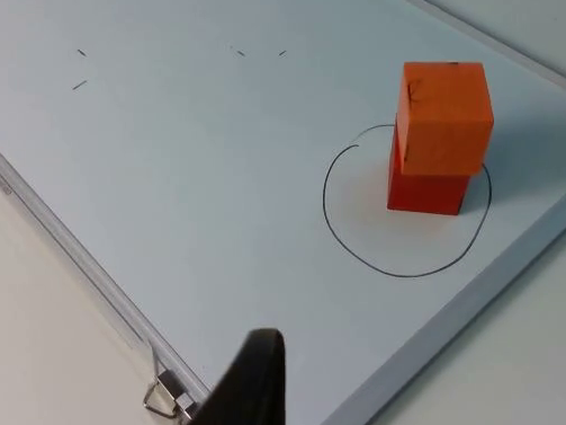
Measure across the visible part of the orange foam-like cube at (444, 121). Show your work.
Real span ≈ 7.0 cm
Edges: (444, 62), (444, 175)
Apparent span = 175 - 62 = 113 px
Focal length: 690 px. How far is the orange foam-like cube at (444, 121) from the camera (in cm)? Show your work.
Depth = focal length * real span / apparent span = 690 * 7.0 / 113 = 42.7 cm
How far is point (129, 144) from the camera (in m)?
0.53
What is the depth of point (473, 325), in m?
0.43
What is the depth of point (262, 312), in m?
0.43
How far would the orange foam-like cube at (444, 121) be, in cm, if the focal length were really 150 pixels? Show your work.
Depth = focal length * real span / apparent span = 150 * 7.0 / 113 = 9.3 cm
